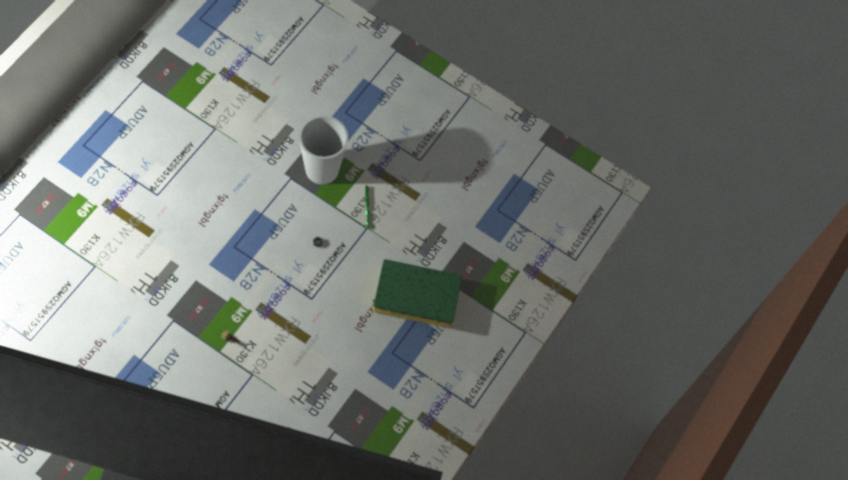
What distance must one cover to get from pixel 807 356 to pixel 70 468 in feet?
5.36

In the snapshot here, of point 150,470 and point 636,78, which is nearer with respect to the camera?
point 150,470

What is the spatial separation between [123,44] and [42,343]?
0.51 m

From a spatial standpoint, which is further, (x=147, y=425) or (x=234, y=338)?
(x=234, y=338)

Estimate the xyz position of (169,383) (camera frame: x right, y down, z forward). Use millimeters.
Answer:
(-341, 192, 1823)

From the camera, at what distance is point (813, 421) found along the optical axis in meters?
2.75

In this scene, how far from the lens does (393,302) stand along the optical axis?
187.3cm

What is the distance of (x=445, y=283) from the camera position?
6.205 ft

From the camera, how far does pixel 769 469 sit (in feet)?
8.87

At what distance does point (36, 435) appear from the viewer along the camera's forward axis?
1553 mm

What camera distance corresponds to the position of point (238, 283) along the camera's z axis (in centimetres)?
189.1

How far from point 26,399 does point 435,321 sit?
24.91 inches

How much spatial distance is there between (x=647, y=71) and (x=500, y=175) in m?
1.17

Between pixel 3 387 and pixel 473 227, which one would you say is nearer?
pixel 3 387

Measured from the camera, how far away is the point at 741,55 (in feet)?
10.18

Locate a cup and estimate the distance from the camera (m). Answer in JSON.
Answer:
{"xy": [323, 143], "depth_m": 1.952}

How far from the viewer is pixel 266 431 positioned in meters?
1.28

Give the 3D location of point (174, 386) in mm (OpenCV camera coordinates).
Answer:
(-335, 196, 1822)
